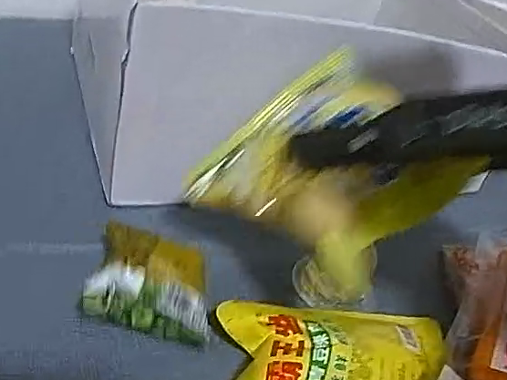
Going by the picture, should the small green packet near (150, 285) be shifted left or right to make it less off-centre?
Right

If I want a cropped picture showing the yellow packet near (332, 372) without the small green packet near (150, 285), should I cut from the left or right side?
Left

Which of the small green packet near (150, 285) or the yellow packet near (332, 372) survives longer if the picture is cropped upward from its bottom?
The small green packet

